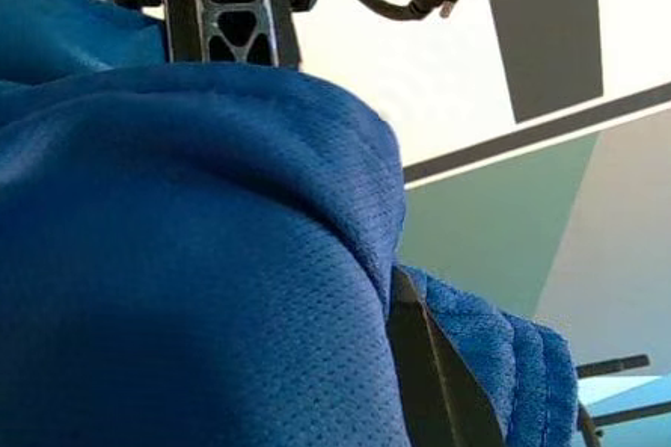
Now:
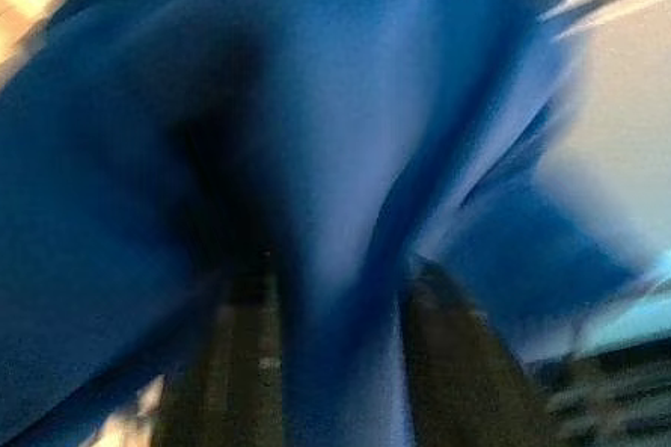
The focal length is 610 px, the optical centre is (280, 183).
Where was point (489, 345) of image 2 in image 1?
on the gripper
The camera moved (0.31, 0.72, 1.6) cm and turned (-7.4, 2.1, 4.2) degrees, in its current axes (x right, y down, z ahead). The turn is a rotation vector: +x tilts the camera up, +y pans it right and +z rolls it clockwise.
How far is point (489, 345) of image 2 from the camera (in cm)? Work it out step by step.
Match in image 1: it moves with the camera, so can't triangulate
Estimated depth ≈ 8.1 cm
